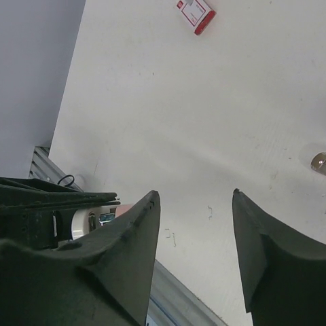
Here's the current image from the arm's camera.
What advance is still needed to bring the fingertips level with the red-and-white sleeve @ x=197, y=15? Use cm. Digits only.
32.0
